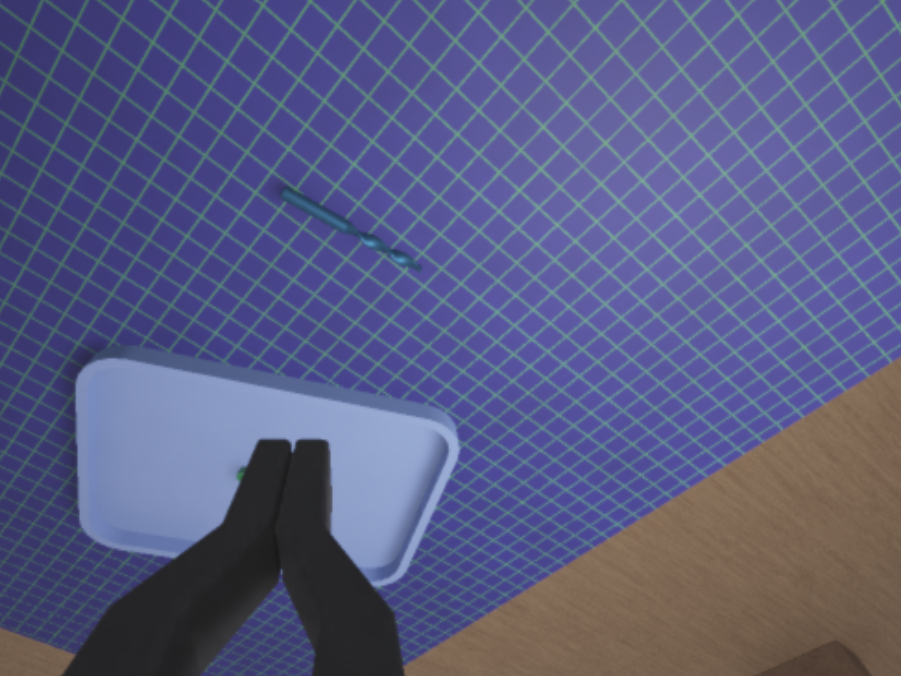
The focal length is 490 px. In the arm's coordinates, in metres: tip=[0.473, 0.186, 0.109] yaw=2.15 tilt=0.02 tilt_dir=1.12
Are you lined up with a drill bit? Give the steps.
Drill bit: pixel (344, 226)
Going straight down, the gripper lands at: (347, 215)
Offset right in the image ≈ -0.001 m
Offset up in the image ≈ -0.004 m
Image right, in the arm's axes = (cos(yaw), sin(yaw)) = (cos(2.15), sin(2.15)) = (-0.547, 0.837)
Image up, in the arm's axes = (-sin(yaw), cos(yaw)) = (-0.837, -0.547)
Move = offset right × image right + offset up × image up = -0.001 × (-0.547, 0.837) + (-0.004) × (-0.837, -0.547) = (0.004, 0.001) m
Goal = tip + move = (0.473, 0.186) + (0.004, 0.001) = (0.477, 0.187) m
Length of the move = √(0.004² + 0.001²) = 0.004 m
Lined up (within 0.02 m)? 0.004 < 0.02, so yes
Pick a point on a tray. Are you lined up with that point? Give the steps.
Tray: pixel (205, 434)
Going straight down, the gripper lands at: (347, 215)
Offset right in the image ≈ -0.116 m
Offset up in the image ≈ -0.185 m
Image right, in the arm's axes = (cos(yaw), sin(yaw)) = (cos(2.15), sin(2.15)) = (-0.547, 0.837)
Image up, in the arm's axes = (-sin(yaw), cos(yaw)) = (-0.837, -0.547)
Move = offset right × image right + offset up × image up = -0.116 × (-0.547, 0.837) + (-0.185) × (-0.837, -0.547) = (0.218, 0.004) m
Goal = tip + move = (0.473, 0.186) + (0.218, 0.004) = (0.691, 0.190) m
Length of the move = √(0.218² + 0.004²) = 0.218 m
Lined up (within 0.02 m)? 0.218 ≥ 0.02, so no
